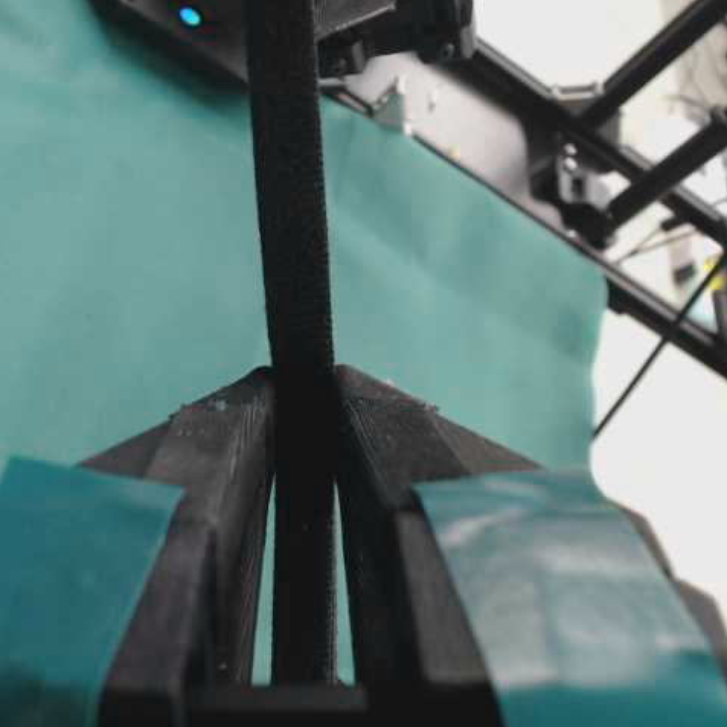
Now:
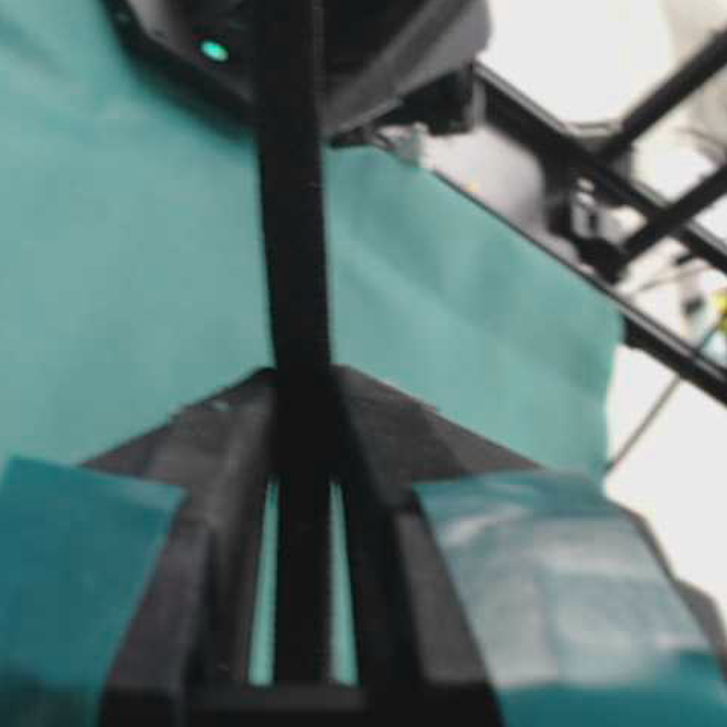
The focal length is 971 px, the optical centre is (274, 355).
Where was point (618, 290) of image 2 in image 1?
[605, 256]
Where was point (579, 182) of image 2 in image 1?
[566, 147]
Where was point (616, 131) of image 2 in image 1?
[602, 95]
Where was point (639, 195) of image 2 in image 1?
[625, 160]
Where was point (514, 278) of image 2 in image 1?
[498, 244]
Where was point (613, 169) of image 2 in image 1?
[600, 134]
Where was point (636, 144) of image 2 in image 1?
[623, 108]
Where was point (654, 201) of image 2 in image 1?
[640, 165]
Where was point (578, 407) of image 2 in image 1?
[563, 374]
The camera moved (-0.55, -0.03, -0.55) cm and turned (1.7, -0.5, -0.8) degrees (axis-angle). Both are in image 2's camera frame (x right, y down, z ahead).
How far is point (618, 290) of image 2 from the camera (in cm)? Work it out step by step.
In image 1: (605, 256)
Lens distortion: small
With the camera's turn undone = (605, 256) rotated by (-1.7, 0.5, 0.8) degrees = (615, 289)
Disparity in x = 615 − 618 = -3 px, too small to triangulate
Depth by eye ≈ 82.8 cm
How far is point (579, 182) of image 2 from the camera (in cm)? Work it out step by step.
In image 1: (566, 147)
Lens distortion: small
With the camera's turn undone = (566, 147) rotated by (-1.7, 0.5, 0.8) degrees = (576, 181)
Disparity in x = 576 − 579 = -3 px, too small to triangulate
Depth by eye ≈ 94.8 cm
